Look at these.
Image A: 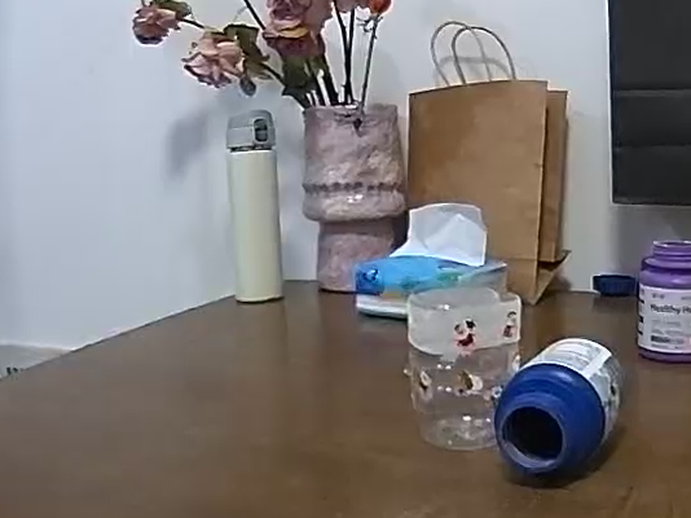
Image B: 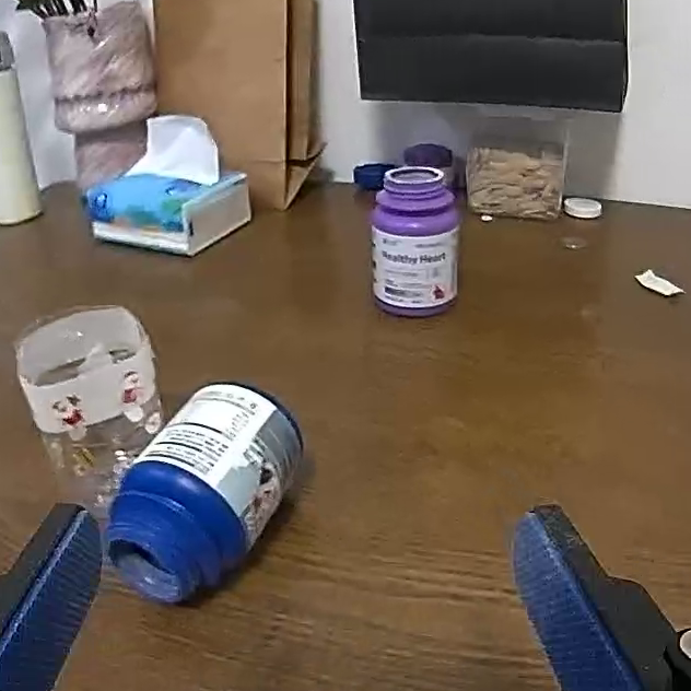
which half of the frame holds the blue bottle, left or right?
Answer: left
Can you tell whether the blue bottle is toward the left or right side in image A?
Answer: right
